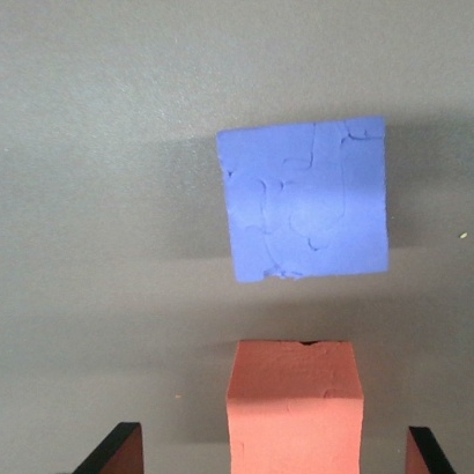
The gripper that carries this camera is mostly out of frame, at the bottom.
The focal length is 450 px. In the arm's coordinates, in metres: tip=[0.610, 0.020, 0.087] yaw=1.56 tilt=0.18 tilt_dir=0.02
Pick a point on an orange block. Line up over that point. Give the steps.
Orange block: pixel (294, 428)
Going straight down, the gripper lands at: (279, 402)
Error right in the image ≈ 0.006 m
Error up in the image ≈ -0.013 m
Image right, in the arm's axes = (cos(yaw), sin(yaw)) = (cos(1.56), sin(1.56)) = (0.011, 1.000)
Image up, in the arm's axes = (-sin(yaw), cos(yaw)) = (-1.000, 0.011)
Move = error right · image right + error up · image up = 0.006 · (0.011, 1.000) + (-0.013) · (-1.000, 0.011) = (0.013, 0.006) m
Target = tip + move = (0.610, 0.020) + (0.013, 0.006) = (0.623, 0.026) m
Length of the move = √(0.013² + 0.006²) = 0.014 m
Lined up already (within 0.02 m)? 0.014 < 0.02, so yes
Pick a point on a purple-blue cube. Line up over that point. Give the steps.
Purple-blue cube: pixel (305, 199)
Going straight down, the gripper lands at: (279, 402)
Error right in the image ≈ 0.013 m
Error up in the image ≈ 0.089 m
Image right, in the arm's axes = (cos(yaw), sin(yaw)) = (cos(1.56), sin(1.56)) = (0.011, 1.000)
Image up, in the arm's axes = (-sin(yaw), cos(yaw)) = (-1.000, 0.011)
Move = error right · image right + error up · image up = 0.013 · (0.011, 1.000) + 0.089 · (-1.000, 0.011) = (-0.089, 0.014) m
Target = tip + move = (0.610, 0.020) + (-0.089, 0.014) = (0.521, 0.034) m
Length of the move = √((-0.089)² + 0.014²) = 0.090 m
Lined up already (within 0.02 m)? 0.090 ≥ 0.02, so no
